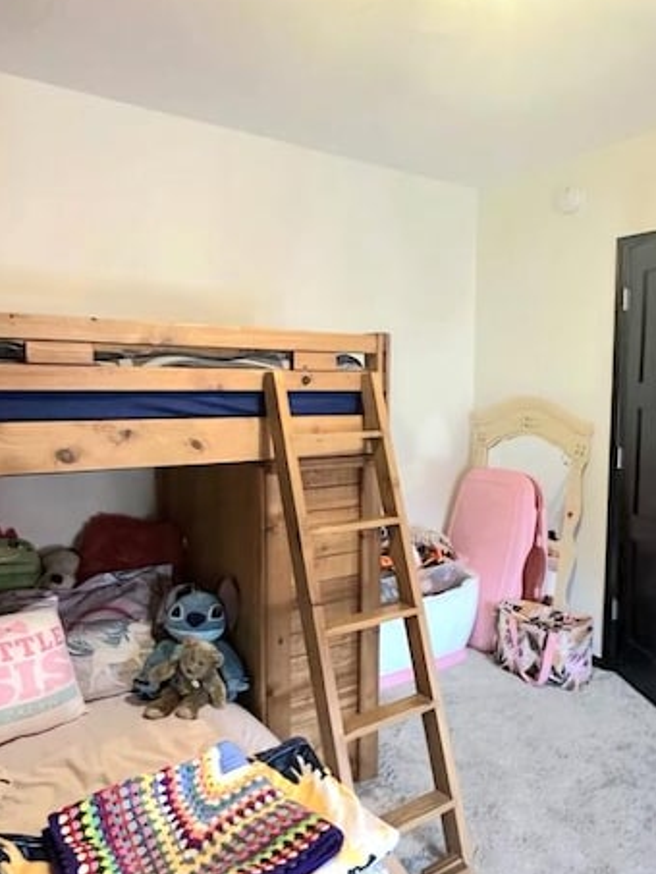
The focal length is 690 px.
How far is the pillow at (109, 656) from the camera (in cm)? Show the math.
Opposite edges: (66, 644), (153, 644)
True span ≈ 29.9 cm
Apparent span = 153 - 66 = 87 px
Distance from the camera = focal length * true span / apparent span = 690 * 29.9 / 87 = 237.1 cm
